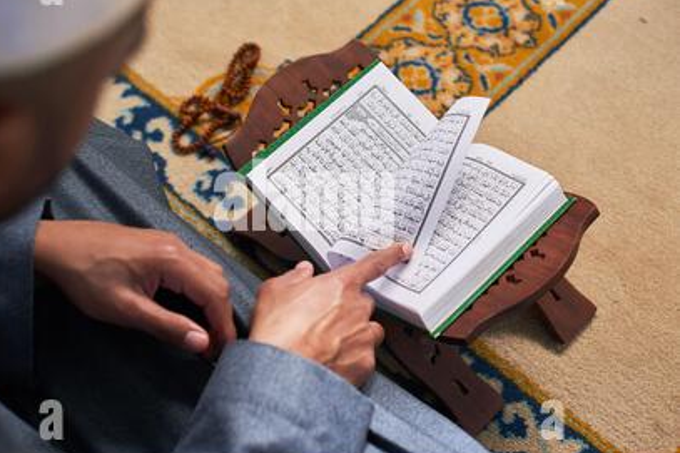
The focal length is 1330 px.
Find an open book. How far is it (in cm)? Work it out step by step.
Position in the image: (405, 194)
Edges: (271, 144), (532, 241)
Size in pixels = √((532 - 271)² + (241 - 144)²) = 278 px
Actual size ≈ 26.0 cm
Depth = focal length · actual size / size in pixels = 1330 · 26.0 / 278 = 124.4 cm
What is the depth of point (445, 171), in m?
1.195
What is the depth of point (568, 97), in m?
1.559
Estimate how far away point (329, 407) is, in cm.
100.7
